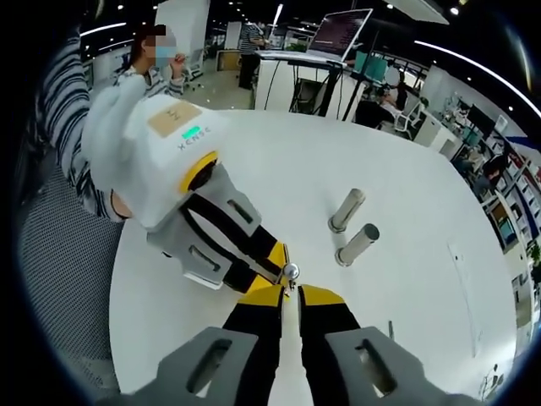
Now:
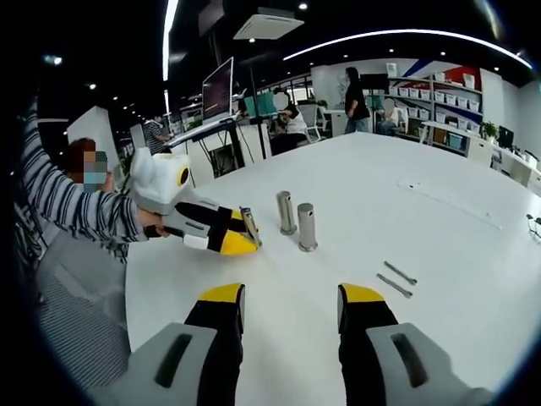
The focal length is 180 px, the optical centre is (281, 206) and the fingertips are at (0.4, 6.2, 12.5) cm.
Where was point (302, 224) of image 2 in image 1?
[356, 242]
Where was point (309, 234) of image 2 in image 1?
[354, 253]
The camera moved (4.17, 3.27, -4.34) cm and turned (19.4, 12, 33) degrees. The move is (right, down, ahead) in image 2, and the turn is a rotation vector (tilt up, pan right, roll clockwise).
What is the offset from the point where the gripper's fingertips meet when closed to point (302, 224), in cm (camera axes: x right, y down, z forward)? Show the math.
In image 1: (356, 242)
Lens distortion: too large to triangulate
Depth by eye ≈ 21.3 cm
Right of the camera = (x − centre x) × depth ÷ focal length = (302 − 281) × 21.3 ÷ 180 = 2.5 cm
Down from the camera = (y − centre y) × depth ÷ focal length = (224 − 206) × 21.3 ÷ 180 = 2.1 cm
Offset = (right, down, depth) − fingertips = (2.5, 2.1, 21.3) − (0.4, 6.2, 12.5) = (2.1, -4.1, 8.8) cm
Between the fingers? no
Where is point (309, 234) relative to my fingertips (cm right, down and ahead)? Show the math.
In image 1: (354, 253)
Lens distortion: too large to triangulate
Depth by eye ≈ 21.9 cm
Right of the camera ≈ 3.6 cm
Down from the camera ≈ 3.4 cm
Offset = (right, down, depth) − fingertips = (3.6, 3.4, 21.9) − (0.4, 6.2, 12.5) = (3.2, -2.8, 9.4) cm
Between the fingers? no
